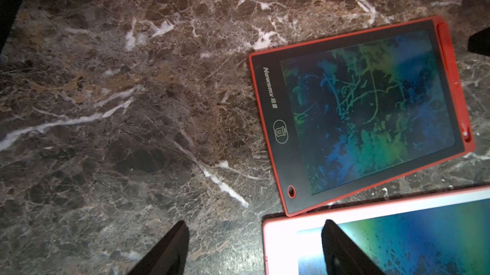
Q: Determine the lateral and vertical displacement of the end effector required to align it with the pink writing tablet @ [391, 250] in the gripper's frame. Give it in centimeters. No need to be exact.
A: Right 13 cm, down 9 cm.
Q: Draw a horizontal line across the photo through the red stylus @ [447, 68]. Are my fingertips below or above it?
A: Below.
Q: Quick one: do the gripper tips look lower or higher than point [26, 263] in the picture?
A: Higher.
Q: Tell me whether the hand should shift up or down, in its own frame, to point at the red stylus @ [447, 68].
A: Up.
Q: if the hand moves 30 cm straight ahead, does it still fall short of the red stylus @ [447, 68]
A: No.
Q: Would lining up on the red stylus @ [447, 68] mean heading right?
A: Yes.
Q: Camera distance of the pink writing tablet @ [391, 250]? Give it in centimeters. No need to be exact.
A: 17 cm.
